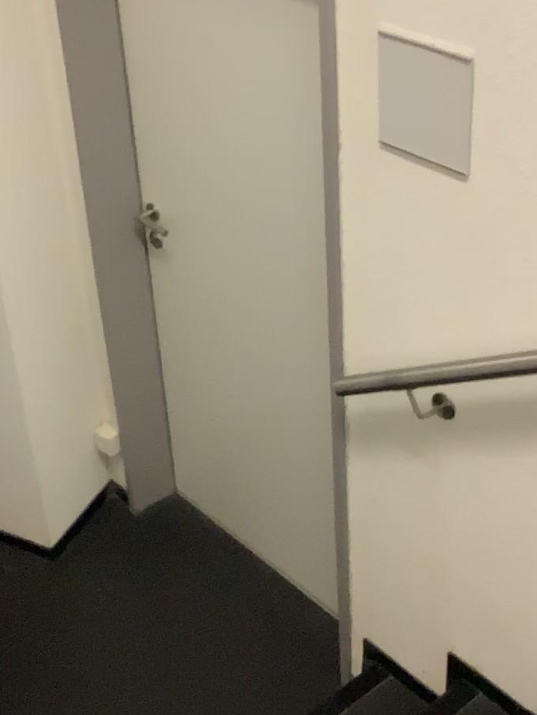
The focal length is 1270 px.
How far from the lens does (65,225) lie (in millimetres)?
3429

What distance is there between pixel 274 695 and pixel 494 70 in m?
1.85

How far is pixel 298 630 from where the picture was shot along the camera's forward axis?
347cm

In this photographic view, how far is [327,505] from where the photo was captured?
328cm

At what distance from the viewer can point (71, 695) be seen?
3.33m

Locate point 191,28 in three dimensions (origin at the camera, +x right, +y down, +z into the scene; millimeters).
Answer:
(-179, -760, 2908)

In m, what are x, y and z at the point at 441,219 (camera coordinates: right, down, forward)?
(0.31, -0.25, 2.32)

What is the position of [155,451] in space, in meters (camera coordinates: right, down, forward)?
(-0.34, 0.28, 3.86)

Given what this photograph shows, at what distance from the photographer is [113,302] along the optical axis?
3.59m

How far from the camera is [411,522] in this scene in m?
2.79

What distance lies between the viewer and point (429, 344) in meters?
2.49

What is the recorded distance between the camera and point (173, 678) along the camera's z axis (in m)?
3.37

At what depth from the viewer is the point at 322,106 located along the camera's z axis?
2.58 m
